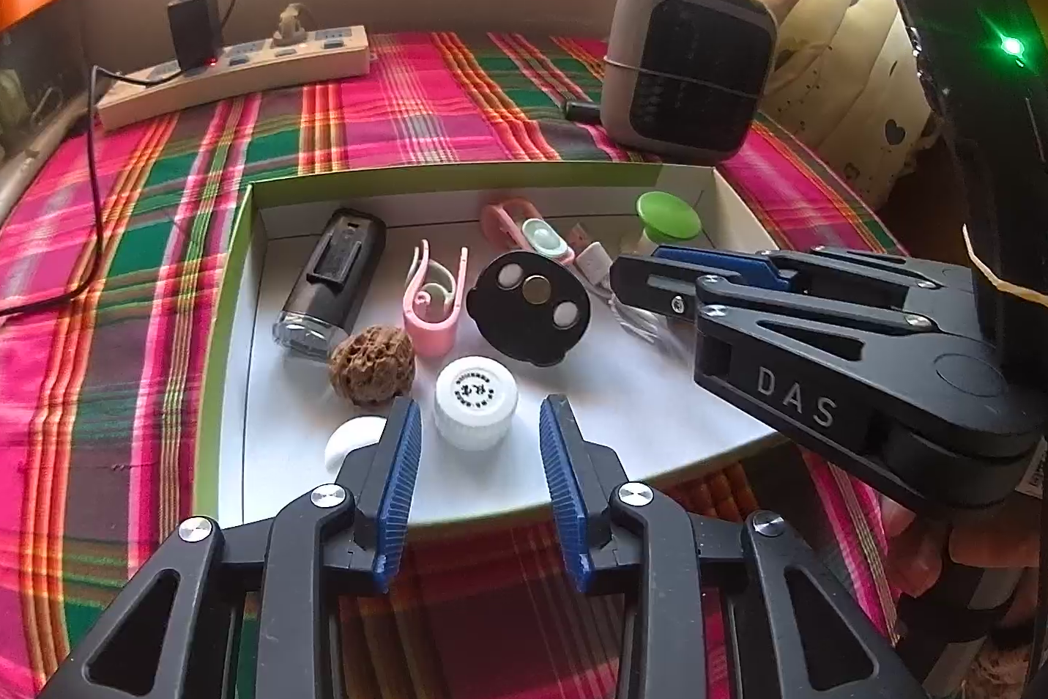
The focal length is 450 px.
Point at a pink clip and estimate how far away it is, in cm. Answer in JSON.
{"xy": [431, 336], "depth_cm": 16.0}
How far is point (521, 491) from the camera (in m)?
0.139
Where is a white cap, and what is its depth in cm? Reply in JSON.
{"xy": [476, 396], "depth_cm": 14.0}
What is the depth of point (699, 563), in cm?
5.7
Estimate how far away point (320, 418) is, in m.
0.148
